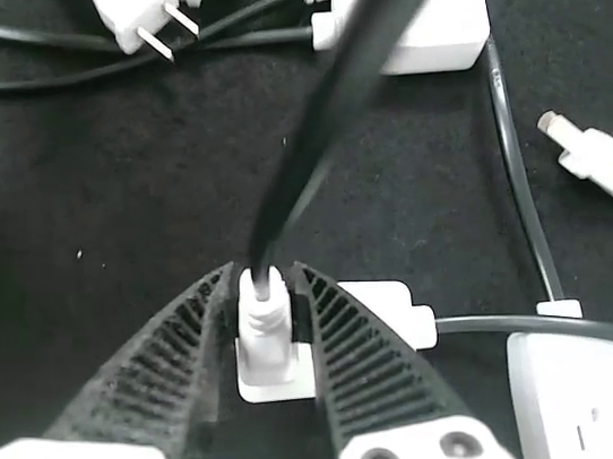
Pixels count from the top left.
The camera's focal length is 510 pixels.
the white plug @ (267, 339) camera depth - 12.0 cm
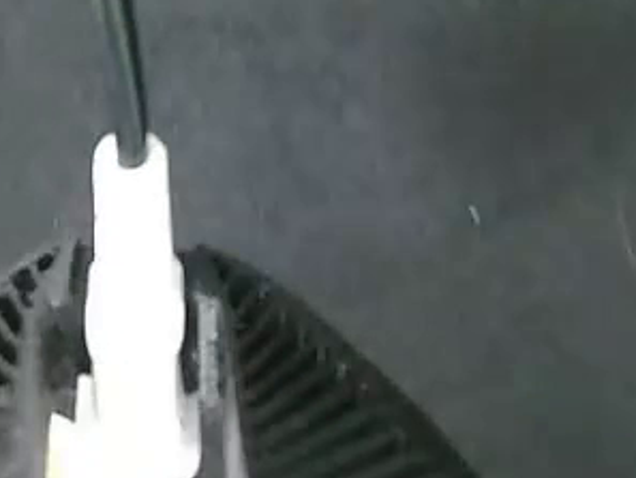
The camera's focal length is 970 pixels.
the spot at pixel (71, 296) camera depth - 11.8 cm
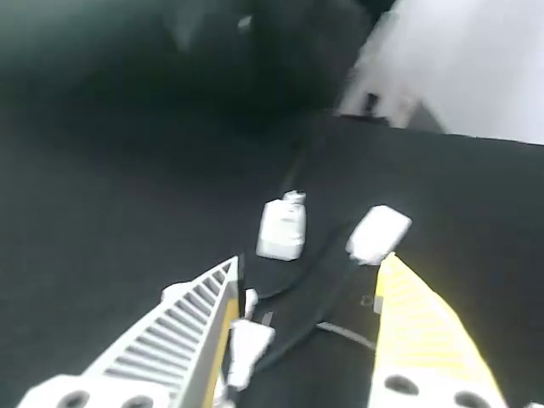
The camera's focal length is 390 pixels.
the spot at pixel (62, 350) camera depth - 23.2 cm
